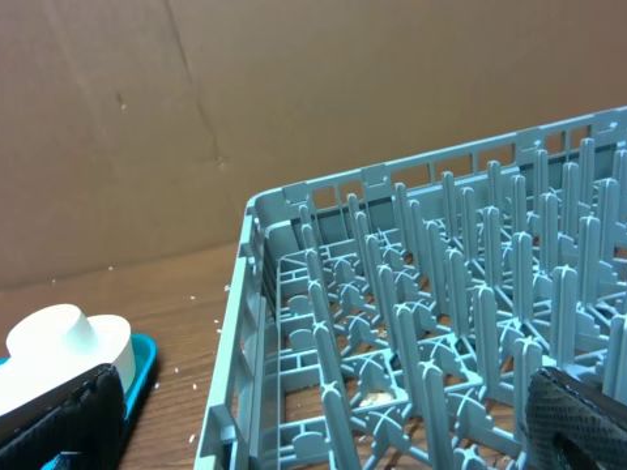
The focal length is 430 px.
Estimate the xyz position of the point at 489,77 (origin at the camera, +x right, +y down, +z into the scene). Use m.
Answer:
(0.231, -0.207, 0.546)

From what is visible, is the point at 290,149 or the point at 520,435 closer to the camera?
the point at 520,435

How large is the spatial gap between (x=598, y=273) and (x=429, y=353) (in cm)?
15.2

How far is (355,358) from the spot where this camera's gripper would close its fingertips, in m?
0.242

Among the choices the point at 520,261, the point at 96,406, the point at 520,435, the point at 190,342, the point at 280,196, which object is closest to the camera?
the point at 96,406

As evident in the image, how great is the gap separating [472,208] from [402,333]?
20.9cm

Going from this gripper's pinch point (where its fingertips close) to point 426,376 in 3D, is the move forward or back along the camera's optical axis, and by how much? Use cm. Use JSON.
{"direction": "forward", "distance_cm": 11.8}

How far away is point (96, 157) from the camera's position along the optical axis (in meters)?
0.597

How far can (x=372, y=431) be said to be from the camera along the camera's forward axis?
0.904 feet

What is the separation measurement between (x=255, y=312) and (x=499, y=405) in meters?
0.186

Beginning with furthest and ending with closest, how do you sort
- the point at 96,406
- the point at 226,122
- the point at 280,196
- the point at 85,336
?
the point at 226,122, the point at 280,196, the point at 85,336, the point at 96,406

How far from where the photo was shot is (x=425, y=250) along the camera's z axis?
420mm

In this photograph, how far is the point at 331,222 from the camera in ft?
1.683

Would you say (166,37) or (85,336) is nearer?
(85,336)

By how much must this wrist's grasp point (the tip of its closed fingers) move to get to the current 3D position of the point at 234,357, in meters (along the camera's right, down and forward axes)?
(-0.048, 0.036, 0.151)

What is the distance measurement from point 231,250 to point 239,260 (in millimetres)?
282

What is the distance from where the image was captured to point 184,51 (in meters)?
0.535

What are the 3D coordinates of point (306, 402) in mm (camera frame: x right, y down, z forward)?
(-5, 130, 328)

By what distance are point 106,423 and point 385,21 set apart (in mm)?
542

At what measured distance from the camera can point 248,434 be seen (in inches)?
9.17

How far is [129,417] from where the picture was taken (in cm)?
36.2

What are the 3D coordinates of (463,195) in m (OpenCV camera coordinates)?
(0.156, -0.042, 0.437)

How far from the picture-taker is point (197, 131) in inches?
22.81

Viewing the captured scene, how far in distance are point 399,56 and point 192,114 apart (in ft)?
0.922

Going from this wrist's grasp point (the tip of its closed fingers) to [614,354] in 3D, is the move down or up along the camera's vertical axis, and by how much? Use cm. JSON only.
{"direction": "down", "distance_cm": 3.5}

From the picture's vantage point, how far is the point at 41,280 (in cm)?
68.9
